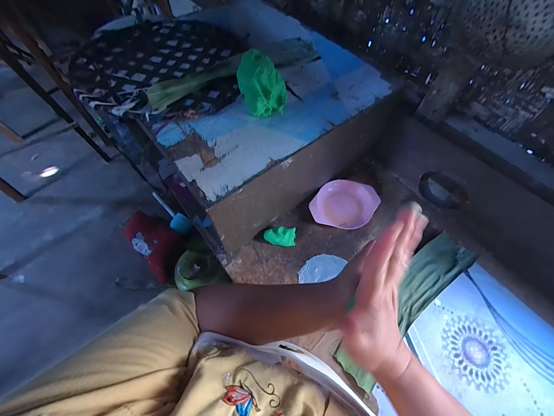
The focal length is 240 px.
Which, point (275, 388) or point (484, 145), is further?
point (484, 145)

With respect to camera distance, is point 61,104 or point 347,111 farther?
point 61,104

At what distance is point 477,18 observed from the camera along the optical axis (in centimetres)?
39.0

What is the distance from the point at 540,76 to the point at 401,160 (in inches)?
12.05

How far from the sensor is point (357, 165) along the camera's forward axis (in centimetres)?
72.3

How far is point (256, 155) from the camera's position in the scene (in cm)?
42.8

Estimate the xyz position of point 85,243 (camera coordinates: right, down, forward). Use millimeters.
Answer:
(-1196, 225, 1494)

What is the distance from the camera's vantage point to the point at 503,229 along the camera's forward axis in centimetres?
56.9

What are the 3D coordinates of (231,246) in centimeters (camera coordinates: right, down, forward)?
(-10.6, 8.8, 55.6)

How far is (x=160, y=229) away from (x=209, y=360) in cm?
117.5

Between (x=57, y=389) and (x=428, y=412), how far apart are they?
28.7 centimetres

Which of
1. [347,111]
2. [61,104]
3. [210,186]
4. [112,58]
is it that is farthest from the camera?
[61,104]

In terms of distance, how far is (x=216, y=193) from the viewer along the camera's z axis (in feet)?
1.277

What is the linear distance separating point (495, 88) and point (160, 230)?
1.389 m

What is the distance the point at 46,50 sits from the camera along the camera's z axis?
70.64 inches

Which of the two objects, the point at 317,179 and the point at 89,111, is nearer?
the point at 317,179

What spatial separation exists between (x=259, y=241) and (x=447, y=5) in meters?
0.707

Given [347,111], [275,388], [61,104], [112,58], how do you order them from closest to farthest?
[275,388] < [347,111] < [112,58] < [61,104]

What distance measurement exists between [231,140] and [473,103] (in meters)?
0.639

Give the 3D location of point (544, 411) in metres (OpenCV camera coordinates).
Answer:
(0.505, 0.383, 0.453)

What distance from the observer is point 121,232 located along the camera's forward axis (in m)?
1.363

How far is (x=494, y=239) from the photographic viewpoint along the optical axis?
1.906 feet

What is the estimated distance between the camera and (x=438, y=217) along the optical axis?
63.2 cm
